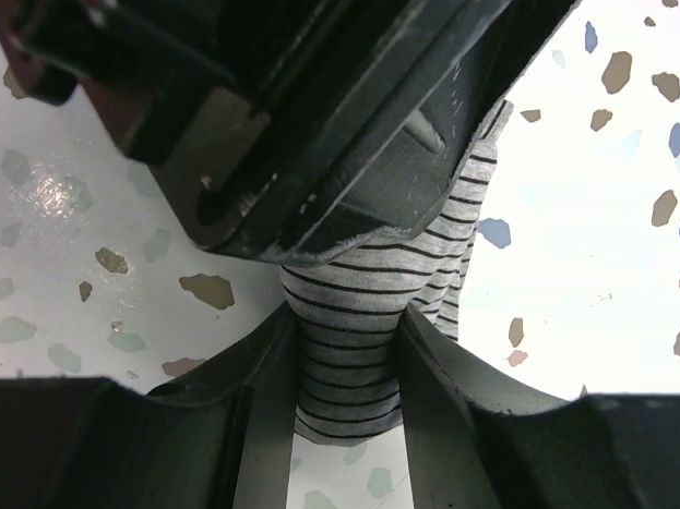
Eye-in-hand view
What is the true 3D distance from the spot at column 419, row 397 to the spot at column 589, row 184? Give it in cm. approx. 14.6 centimeters
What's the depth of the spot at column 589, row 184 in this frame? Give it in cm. approx. 18.6 centimeters
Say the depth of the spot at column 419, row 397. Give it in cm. approx. 9.3 centimeters
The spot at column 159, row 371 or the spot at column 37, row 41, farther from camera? the spot at column 159, row 371
